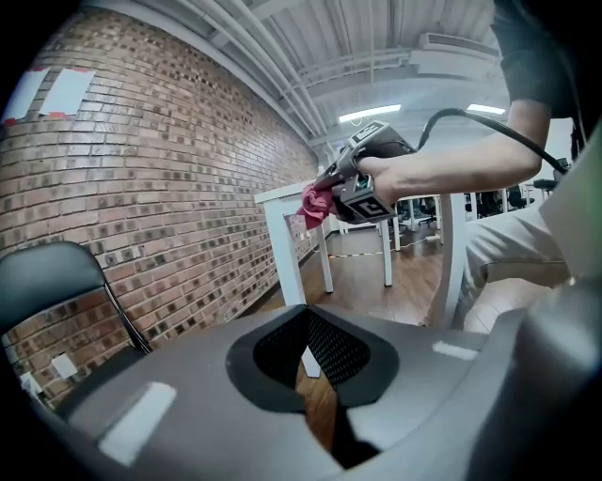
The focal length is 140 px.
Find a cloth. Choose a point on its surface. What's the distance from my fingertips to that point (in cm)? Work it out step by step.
Where the fingertips would meet: at (314, 301), depth ≈ 11.0 cm
Cloth: at (316, 206), depth ≈ 28.4 cm
Forward = object depth - fingertip depth = 28.4 - 11.0 = 17.4 cm
Right of the fingertips ≈ 1.7 cm
Down from the fingertips ≈ -11.4 cm
Distance = √(forward² + right² + down²) = √(17.4² + 1.7² + (-11.4)²) = 20.9 cm
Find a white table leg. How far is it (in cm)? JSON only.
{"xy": [396, 224], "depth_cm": 173.0}
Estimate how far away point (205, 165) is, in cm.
78.5
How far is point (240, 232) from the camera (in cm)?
105.0
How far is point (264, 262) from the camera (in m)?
1.277
